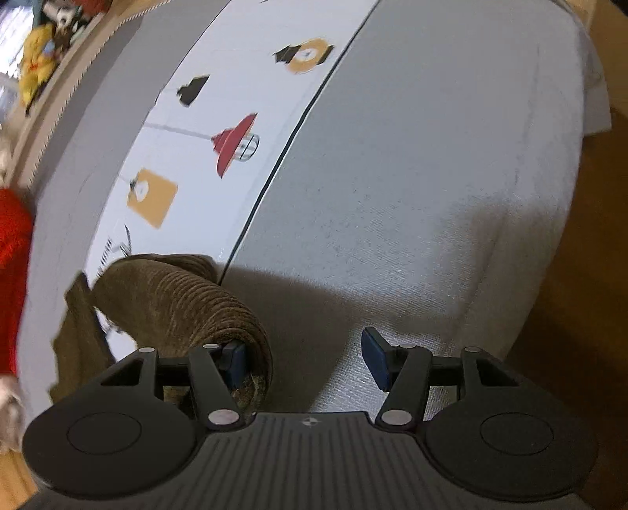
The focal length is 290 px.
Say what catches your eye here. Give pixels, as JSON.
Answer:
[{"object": "grey sheet", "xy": [411, 196]}, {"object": "wooden floor", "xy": [588, 313]}]

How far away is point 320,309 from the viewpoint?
8.56 inches

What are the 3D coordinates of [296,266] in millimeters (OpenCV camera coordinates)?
(-9, 3, 231)

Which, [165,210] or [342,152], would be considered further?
[165,210]

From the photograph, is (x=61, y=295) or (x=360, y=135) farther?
(x=61, y=295)

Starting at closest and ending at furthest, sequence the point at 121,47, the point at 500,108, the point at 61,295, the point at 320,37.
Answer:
the point at 500,108
the point at 320,37
the point at 61,295
the point at 121,47

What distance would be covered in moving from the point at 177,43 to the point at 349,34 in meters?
0.367

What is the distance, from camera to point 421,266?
0.623ft

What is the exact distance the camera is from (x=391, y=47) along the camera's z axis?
214 millimetres

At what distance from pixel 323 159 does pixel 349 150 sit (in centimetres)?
2.3

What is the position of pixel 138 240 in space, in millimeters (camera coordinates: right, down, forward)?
(-210, -27, 323)

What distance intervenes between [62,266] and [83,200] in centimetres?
13.9

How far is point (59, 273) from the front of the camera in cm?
43.4

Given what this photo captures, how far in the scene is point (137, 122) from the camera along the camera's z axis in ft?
1.258

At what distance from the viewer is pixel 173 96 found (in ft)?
1.156

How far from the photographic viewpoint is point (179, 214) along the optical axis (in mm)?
297

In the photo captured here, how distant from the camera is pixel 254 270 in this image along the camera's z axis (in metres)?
0.247
